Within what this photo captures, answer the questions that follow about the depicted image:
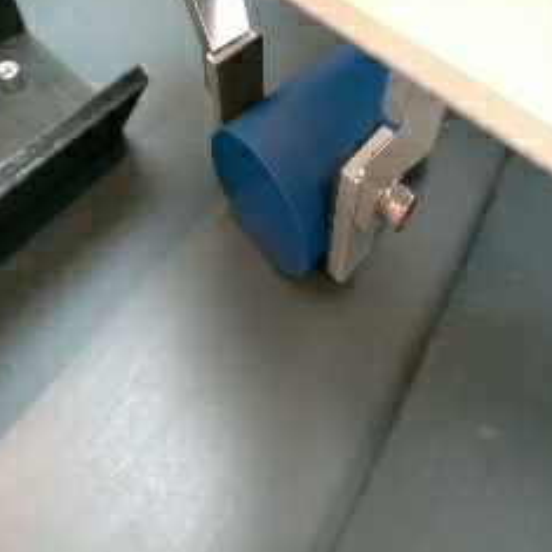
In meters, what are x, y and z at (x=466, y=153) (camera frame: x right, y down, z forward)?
(0.095, -0.046, 0.181)

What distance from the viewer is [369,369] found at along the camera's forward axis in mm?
131

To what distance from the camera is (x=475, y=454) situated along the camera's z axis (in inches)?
3.69

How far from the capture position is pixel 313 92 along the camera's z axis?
0.138 metres

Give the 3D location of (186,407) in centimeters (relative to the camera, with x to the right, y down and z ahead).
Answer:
(-2.9, 3.2, 12.0)

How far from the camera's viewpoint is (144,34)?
0.200 meters

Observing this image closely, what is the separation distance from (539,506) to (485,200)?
0.117 meters

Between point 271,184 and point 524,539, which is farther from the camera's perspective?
point 271,184

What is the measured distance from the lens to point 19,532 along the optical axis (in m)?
0.102

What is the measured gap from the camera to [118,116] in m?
0.136

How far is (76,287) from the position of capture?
0.440ft

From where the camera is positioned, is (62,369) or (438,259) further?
(438,259)

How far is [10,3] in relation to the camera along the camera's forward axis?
17.3cm

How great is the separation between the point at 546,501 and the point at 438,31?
7.7 centimetres

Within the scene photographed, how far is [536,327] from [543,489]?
3.9 centimetres

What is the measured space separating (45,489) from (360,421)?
9.8cm

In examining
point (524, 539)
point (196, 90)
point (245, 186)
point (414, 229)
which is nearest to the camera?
point (524, 539)

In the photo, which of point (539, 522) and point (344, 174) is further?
point (344, 174)

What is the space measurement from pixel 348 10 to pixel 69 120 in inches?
3.66

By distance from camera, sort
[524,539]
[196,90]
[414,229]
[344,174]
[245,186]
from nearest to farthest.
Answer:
[524,539], [344,174], [245,186], [414,229], [196,90]

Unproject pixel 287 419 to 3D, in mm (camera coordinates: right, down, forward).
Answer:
(4, 35, 121)

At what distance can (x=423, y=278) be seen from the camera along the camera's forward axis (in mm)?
149

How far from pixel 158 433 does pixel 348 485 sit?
0.061 meters
